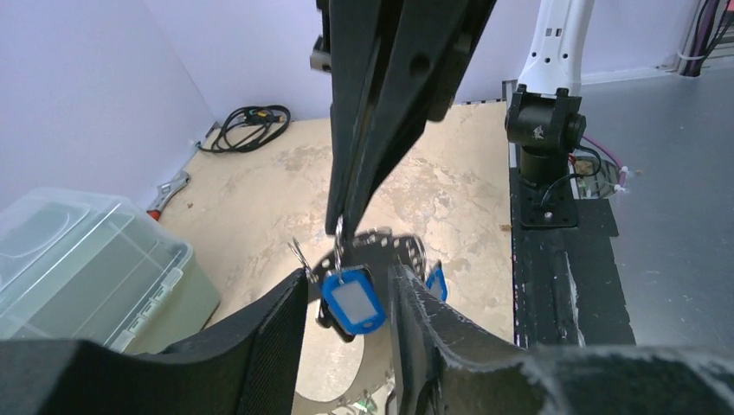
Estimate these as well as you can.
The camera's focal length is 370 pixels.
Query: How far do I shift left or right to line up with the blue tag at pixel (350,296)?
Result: 0.003 m to the left.
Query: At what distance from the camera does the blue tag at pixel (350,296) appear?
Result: 0.178 m.
